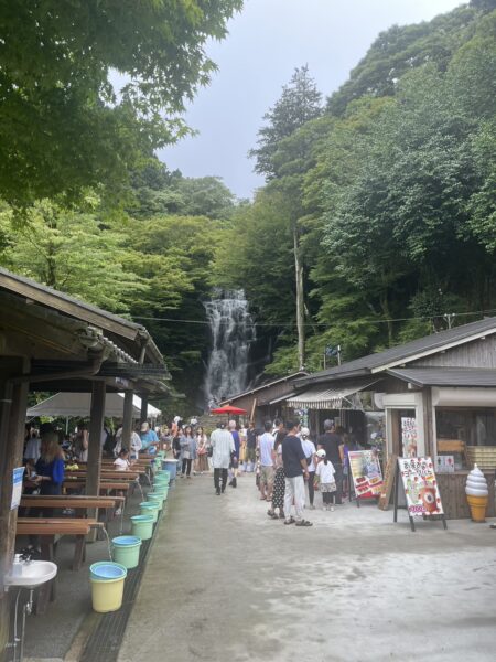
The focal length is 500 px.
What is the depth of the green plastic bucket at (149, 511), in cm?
796.5
